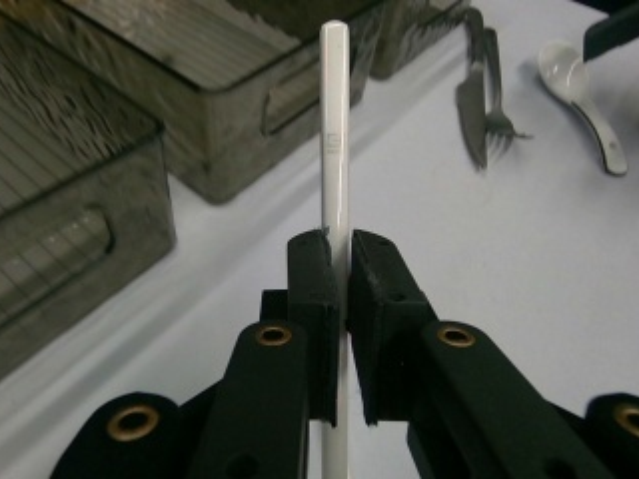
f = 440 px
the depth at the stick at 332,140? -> Looks like 0.106 m.
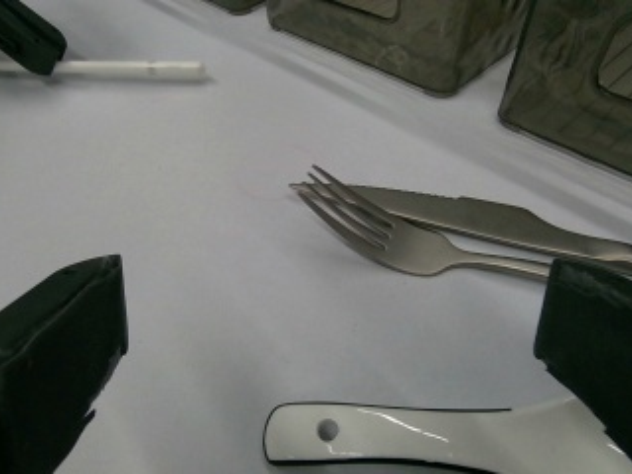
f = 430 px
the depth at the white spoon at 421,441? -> Looks like 0.125 m.
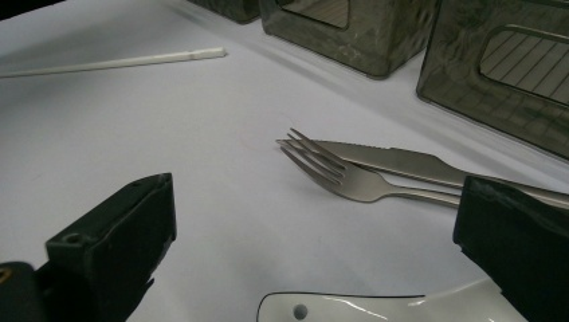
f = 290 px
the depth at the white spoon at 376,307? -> Looks like 0.122 m.
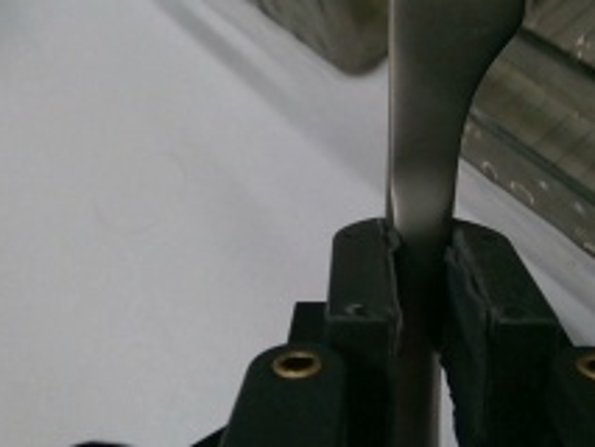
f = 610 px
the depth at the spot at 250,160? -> Looks like 0.242 m.
